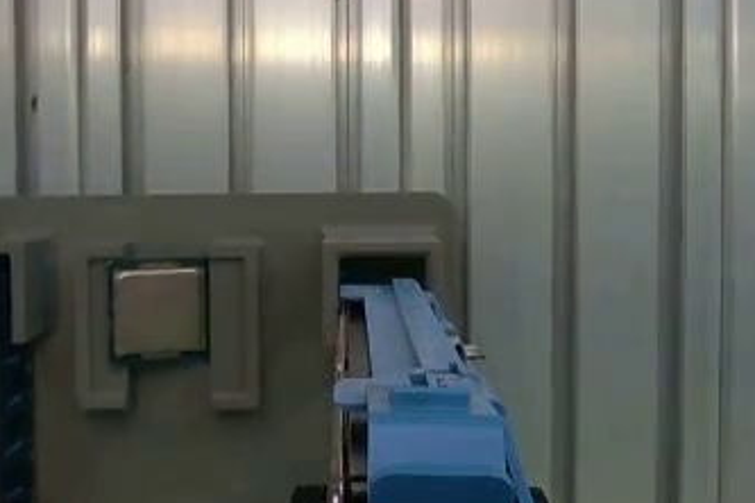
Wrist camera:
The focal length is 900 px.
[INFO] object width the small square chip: 0.032 meters
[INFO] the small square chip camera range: 0.318 meters
